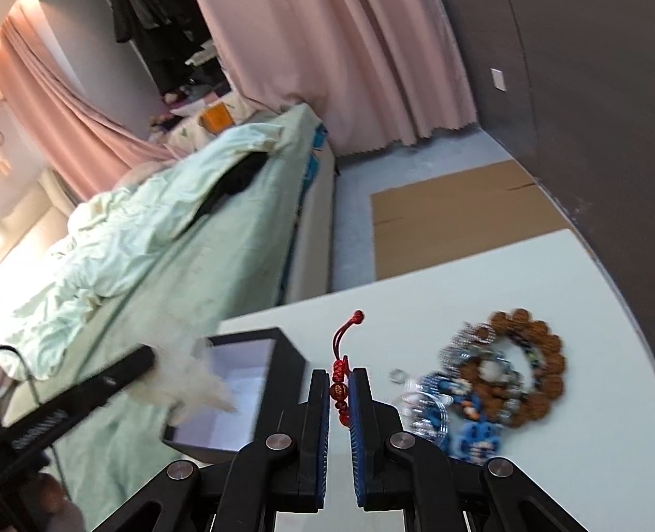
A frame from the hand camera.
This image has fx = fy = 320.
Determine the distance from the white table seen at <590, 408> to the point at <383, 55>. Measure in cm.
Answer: 147.9 cm
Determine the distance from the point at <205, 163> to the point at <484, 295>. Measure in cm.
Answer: 75.8 cm
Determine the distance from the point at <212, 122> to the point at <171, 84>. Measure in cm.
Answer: 93.2 cm
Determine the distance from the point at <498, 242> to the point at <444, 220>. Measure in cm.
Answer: 22.7 cm
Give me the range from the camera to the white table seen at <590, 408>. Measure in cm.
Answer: 14.9 cm
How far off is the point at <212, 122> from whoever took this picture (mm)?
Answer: 1291 mm
